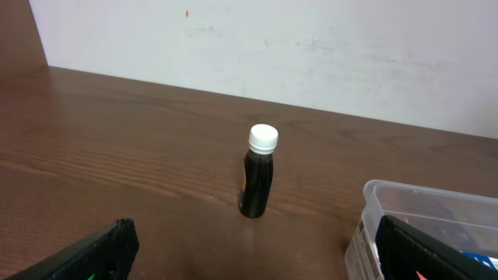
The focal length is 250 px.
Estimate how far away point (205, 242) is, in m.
0.274
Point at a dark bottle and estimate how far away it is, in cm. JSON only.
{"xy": [263, 136], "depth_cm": 26.0}
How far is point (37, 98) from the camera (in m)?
0.491
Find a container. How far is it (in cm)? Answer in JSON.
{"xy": [455, 216], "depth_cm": 24.8}
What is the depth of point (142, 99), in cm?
54.7
